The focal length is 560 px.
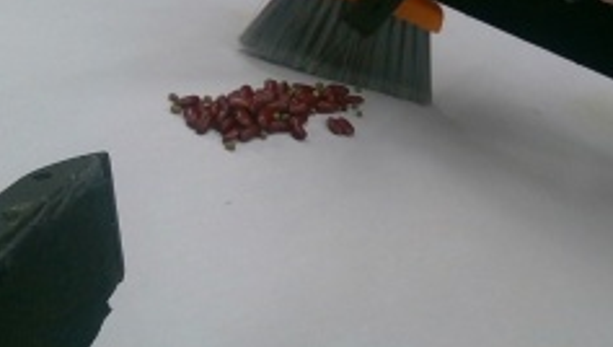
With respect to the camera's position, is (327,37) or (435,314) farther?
(327,37)

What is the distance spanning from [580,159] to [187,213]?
288 millimetres

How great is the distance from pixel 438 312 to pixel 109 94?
0.217 meters

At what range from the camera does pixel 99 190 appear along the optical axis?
0.085 meters

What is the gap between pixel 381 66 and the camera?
0.405 meters

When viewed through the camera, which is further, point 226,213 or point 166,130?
point 166,130

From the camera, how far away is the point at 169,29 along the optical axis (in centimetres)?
40.8

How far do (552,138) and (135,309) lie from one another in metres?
0.325

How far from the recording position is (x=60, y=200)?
0.076 metres

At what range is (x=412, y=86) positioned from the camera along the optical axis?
0.408 meters

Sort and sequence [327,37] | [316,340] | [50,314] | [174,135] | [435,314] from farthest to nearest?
1. [327,37]
2. [174,135]
3. [435,314]
4. [316,340]
5. [50,314]

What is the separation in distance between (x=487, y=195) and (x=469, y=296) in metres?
0.089

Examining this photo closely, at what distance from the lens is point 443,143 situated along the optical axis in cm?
36.7

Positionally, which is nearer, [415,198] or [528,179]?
[415,198]

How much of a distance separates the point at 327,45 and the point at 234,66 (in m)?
0.069

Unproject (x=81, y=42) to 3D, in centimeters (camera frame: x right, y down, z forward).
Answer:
(-14.4, -8.4, 36.6)

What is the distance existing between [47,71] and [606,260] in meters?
0.337

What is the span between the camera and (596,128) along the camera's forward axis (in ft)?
1.453

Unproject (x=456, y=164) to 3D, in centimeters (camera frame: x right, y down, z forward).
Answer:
(9.5, -0.6, 35.1)

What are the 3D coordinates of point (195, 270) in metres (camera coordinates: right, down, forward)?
(-0.046, 0.040, 0.237)

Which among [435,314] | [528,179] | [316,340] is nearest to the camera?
[316,340]

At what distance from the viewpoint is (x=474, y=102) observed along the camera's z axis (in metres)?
0.432

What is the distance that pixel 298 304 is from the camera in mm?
235
